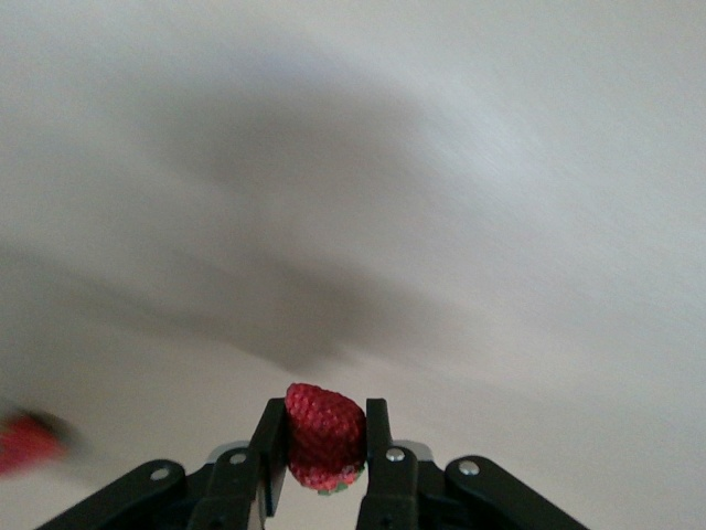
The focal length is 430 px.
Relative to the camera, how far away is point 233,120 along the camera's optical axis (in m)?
0.18

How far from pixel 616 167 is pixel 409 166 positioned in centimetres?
9.0

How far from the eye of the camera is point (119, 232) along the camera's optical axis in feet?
0.66

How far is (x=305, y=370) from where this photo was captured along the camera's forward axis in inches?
8.67

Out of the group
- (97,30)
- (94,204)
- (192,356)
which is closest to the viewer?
(97,30)

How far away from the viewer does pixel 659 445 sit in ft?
0.75

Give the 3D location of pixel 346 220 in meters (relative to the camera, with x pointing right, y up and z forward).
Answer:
(-0.004, 0.021, 0.195)

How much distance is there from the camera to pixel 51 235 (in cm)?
20.1

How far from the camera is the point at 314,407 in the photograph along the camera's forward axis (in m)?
0.14

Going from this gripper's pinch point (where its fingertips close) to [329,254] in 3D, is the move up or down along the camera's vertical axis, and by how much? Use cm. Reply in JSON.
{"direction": "up", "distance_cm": 6.5}

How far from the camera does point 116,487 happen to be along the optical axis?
0.340 ft

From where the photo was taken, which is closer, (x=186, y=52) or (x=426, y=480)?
(x=426, y=480)

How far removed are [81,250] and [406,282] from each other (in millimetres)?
156

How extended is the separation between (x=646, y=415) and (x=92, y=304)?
292 mm

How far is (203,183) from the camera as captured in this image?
192 mm

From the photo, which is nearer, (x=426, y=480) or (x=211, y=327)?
(x=426, y=480)

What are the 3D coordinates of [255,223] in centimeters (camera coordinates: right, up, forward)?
(-4.6, 2.0, 19.7)

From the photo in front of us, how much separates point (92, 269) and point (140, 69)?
0.318 ft

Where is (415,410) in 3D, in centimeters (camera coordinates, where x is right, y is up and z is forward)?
(3.2, -7.6, 22.6)

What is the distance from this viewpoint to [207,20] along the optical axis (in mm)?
171

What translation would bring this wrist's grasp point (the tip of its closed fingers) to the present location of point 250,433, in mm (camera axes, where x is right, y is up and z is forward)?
(-47, -32, 70)

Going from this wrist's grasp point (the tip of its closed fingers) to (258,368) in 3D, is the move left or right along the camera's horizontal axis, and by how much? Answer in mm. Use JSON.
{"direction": "left", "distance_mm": 39}

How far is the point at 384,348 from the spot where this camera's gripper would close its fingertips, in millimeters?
60

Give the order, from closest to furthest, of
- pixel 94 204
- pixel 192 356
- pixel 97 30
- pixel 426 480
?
pixel 426 480
pixel 97 30
pixel 94 204
pixel 192 356

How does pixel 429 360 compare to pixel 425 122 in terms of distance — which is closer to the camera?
pixel 425 122

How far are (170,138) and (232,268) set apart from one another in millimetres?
64

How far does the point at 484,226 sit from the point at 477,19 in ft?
0.28
